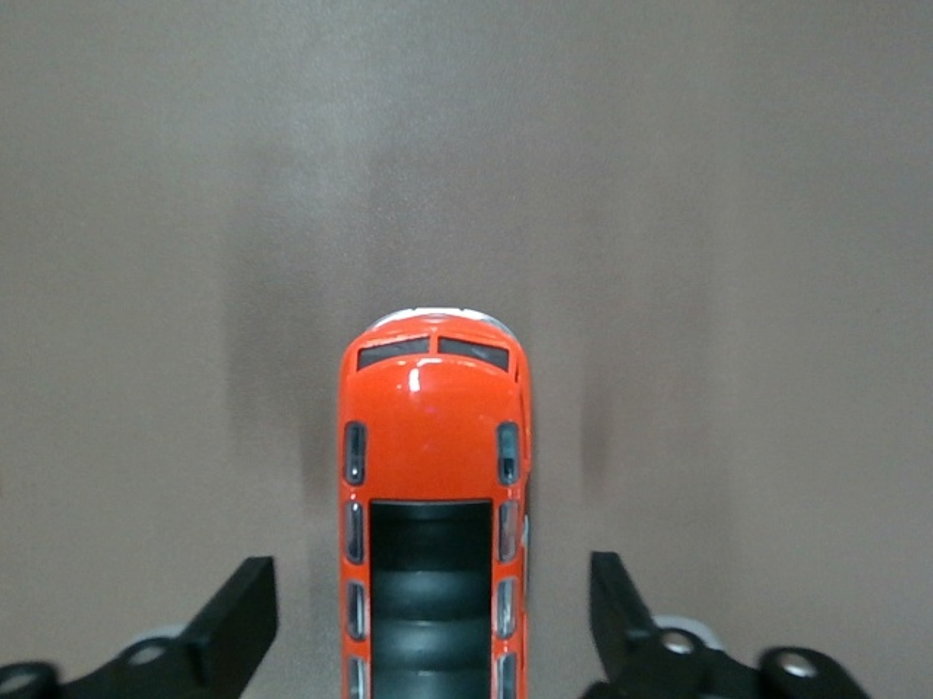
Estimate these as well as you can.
In this image, how far are the gripper's fingertips from the orange bus near (435, 379)? (Unit: centimetres) Roughly is fine. Digits only.
=> 7
